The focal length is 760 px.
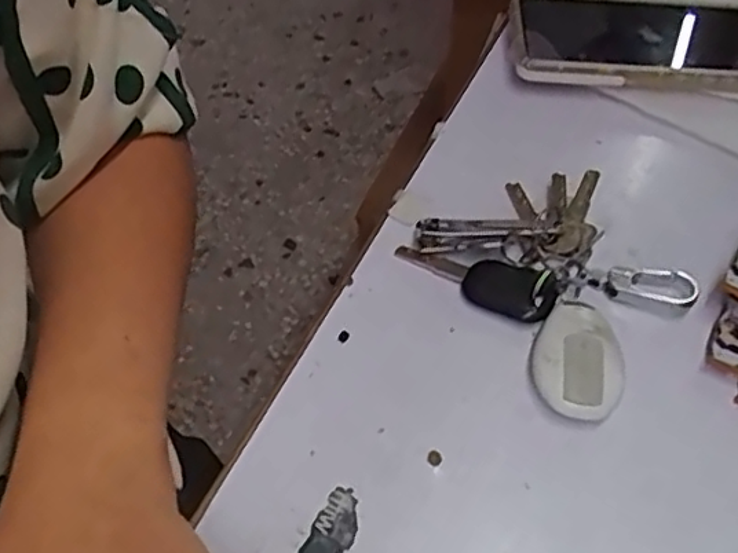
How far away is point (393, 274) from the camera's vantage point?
377mm

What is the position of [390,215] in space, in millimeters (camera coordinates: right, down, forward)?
(11, -32, 400)

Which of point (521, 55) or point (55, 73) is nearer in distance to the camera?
point (55, 73)

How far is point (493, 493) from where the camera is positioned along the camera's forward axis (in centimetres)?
30.5

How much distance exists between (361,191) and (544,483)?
121.6 centimetres

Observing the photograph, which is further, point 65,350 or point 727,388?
point 727,388

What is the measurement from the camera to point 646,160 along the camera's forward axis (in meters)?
0.45

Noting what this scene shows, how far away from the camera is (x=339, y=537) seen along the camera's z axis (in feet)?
0.96

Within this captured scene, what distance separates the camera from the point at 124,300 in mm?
319

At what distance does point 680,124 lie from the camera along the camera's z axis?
0.45 metres

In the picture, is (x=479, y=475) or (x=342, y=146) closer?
(x=479, y=475)

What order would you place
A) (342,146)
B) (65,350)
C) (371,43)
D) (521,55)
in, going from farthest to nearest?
(371,43), (342,146), (521,55), (65,350)

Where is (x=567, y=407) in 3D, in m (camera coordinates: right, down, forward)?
(0.082, 0.055, 0.321)

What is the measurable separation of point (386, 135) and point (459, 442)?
137.0 cm

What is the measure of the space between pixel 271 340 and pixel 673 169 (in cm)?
91.8

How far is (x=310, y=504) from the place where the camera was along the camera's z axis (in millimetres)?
299

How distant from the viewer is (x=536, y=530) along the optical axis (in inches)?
11.61

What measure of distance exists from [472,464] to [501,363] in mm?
52

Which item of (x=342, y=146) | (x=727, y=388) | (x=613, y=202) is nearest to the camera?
(x=727, y=388)

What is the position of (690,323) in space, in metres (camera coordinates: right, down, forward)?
(0.148, 0.022, 0.359)

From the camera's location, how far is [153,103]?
0.35 metres

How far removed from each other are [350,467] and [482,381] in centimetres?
7.1

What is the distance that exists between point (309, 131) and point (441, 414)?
4.473 ft
